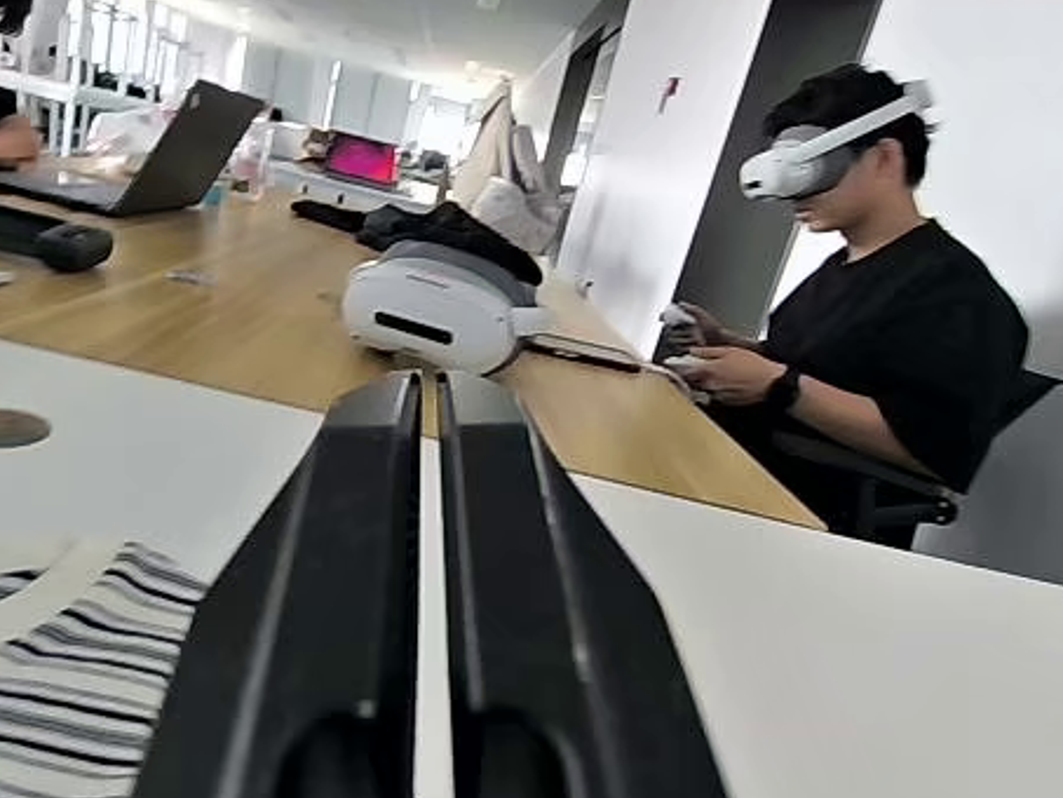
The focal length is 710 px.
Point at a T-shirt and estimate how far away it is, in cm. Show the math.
Position in the image: (909, 327)
Edges: (871, 397), (972, 256)
Size in pixels = √((972 − 871)² + (397 − 256)²) = 173 px
True size ≈ 24.7 cm
Depth = focal length × true size ÷ size in pixels = 710 × 24.7 ÷ 173 = 101.4 cm
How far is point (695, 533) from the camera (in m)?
0.454
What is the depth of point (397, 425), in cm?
8.1
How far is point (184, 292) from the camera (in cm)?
71.1
